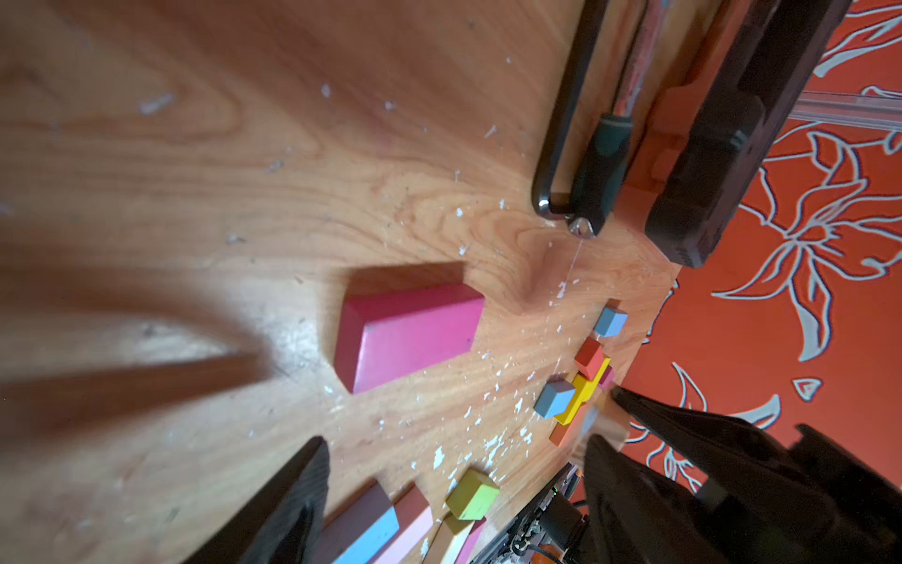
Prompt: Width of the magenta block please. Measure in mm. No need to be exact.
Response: approx. 30 millimeters

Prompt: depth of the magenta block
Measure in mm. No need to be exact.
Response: approx. 113 millimeters

